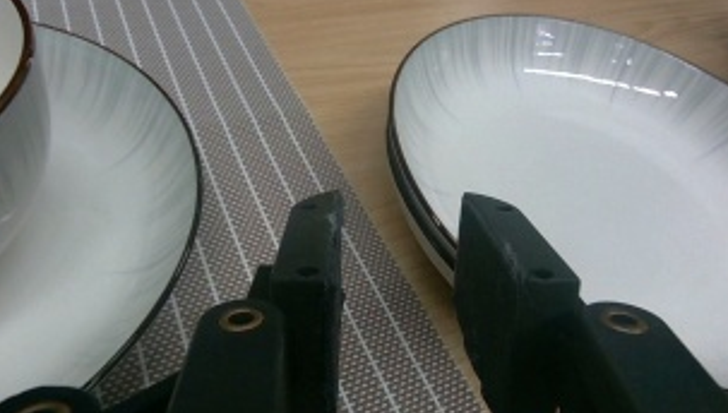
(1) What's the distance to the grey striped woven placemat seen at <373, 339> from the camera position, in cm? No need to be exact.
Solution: ~17 centimetres
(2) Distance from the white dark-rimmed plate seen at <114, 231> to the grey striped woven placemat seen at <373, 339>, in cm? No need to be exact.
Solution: ~9 centimetres
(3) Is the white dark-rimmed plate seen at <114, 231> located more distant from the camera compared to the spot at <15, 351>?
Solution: yes
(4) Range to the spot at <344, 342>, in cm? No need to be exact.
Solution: ~16 centimetres
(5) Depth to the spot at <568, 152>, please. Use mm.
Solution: ~233 millimetres
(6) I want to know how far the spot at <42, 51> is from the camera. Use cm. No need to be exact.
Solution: ~19 centimetres
